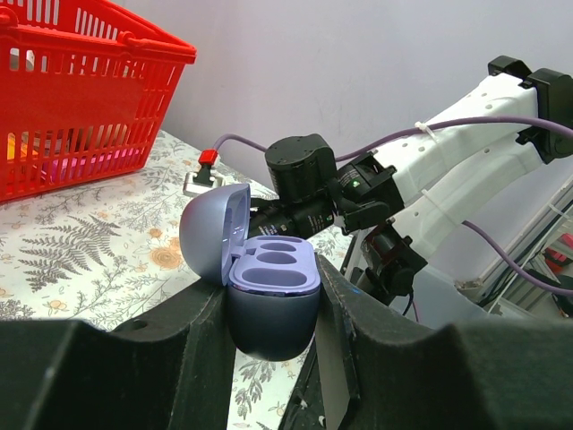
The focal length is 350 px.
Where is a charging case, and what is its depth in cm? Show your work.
Location: (269, 275)
Endpoints: (211, 190), (305, 348)
Span in pixels = sqrt((305 - 211)^2 + (348 - 190)^2) = 184 px
Physical span: about 5.4 cm
Depth = focal length * physical span / span in pixels = 350 * 5.4 / 184 = 10.3 cm
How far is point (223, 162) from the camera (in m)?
0.882
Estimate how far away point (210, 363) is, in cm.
8.6
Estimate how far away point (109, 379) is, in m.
0.042
